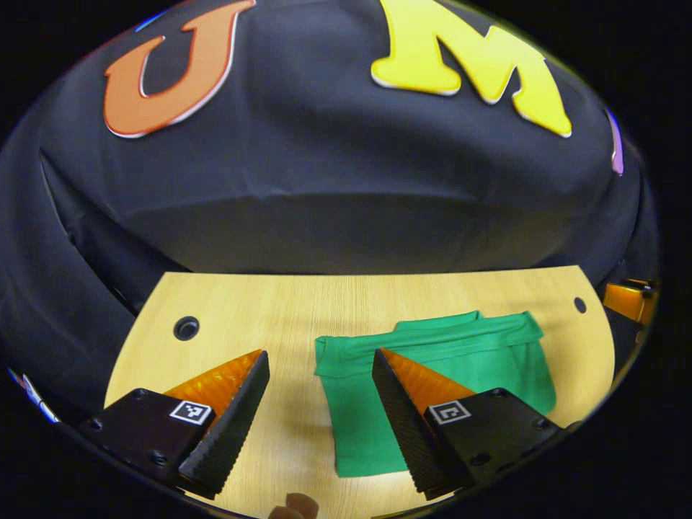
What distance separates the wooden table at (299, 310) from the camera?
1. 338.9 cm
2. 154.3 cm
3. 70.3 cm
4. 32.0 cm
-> 4
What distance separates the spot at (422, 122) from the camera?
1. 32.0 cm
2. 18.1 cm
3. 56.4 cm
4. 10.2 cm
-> 2
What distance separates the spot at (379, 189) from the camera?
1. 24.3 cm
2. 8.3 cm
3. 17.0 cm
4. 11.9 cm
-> 1
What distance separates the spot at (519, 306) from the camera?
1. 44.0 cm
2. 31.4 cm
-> 2
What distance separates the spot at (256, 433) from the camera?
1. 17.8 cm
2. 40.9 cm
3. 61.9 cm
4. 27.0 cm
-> 1
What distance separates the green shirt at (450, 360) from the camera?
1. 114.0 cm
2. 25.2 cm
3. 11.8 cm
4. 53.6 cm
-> 2
